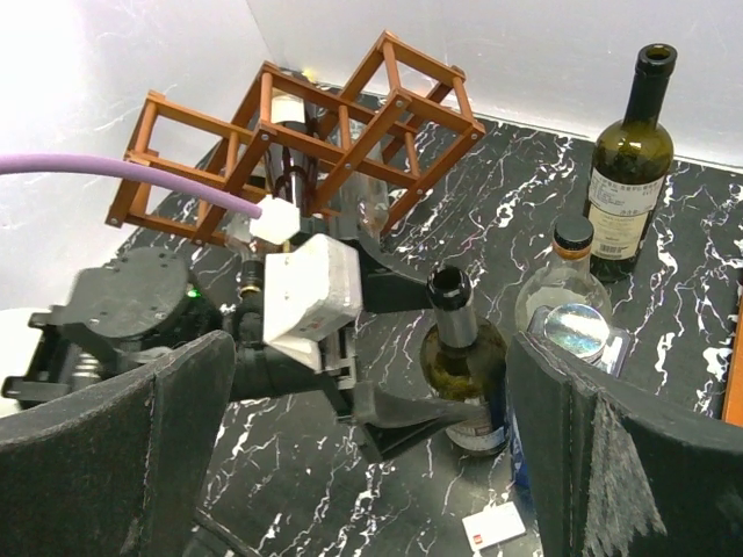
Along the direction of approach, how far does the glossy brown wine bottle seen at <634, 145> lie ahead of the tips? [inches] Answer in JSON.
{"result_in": 12.5}

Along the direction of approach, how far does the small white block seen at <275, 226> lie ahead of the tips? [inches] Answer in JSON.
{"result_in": 4.2}

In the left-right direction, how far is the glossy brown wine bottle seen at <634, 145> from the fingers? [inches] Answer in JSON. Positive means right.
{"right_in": 9.2}

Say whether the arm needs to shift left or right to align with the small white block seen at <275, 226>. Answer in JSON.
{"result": "left"}

